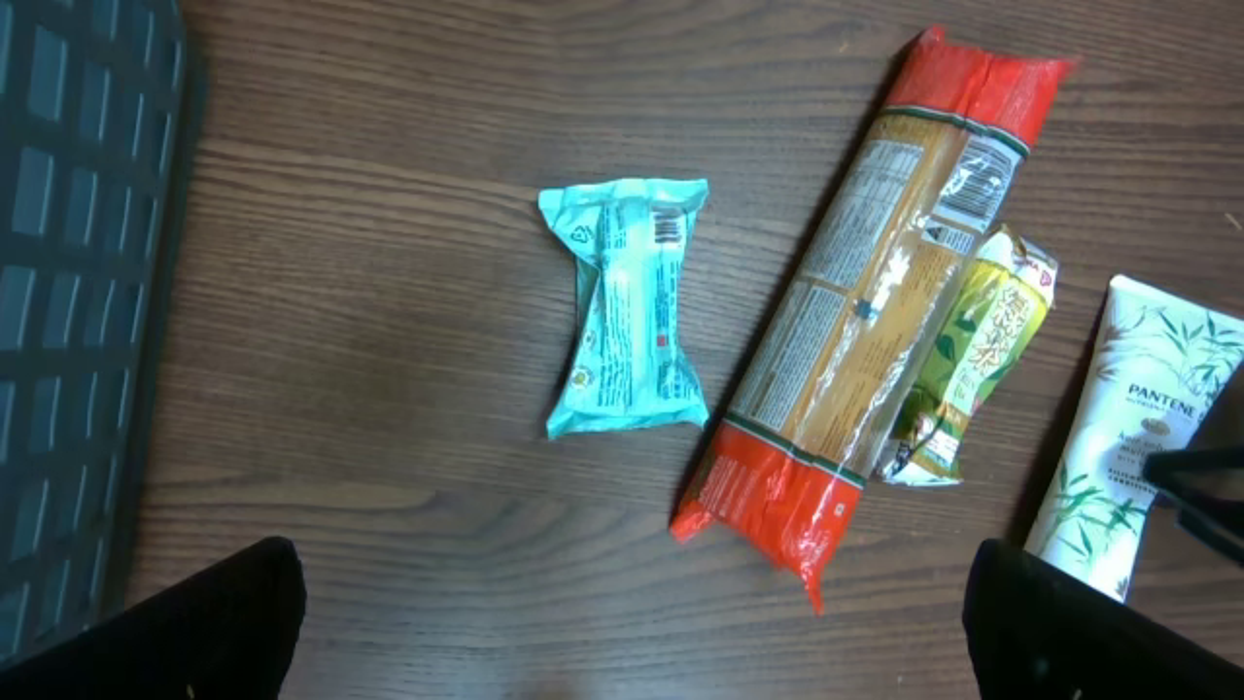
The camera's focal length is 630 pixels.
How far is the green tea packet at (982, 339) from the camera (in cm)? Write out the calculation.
True size ≈ 14.0 cm
Opposite edges: (911, 485), (1031, 243)
Apparent size = sqrt((1031 - 911)^2 + (485 - 243)^2) = 270 px
Distance from the camera = focal length * true size / apparent size = 630 * 14.0 / 270 = 32.7 cm
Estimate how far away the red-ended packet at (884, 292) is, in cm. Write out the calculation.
True size ≈ 26.5 cm
Opposite edges: (754, 545), (1005, 57)
Apparent size = sqrt((1005 - 754)^2 + (545 - 57)^2) = 549 px
Distance from the camera = focal length * true size / apparent size = 630 * 26.5 / 549 = 30.4 cm
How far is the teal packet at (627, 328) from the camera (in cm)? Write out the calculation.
True size ≈ 12.4 cm
Opposite edges: (622, 179), (631, 428)
Apparent size = sqrt((631 - 622)^2 + (428 - 179)^2) = 249 px
Distance from the camera = focal length * true size / apparent size = 630 * 12.4 / 249 = 31.4 cm
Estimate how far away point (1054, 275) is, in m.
0.324
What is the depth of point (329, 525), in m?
0.320
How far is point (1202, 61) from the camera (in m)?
0.376
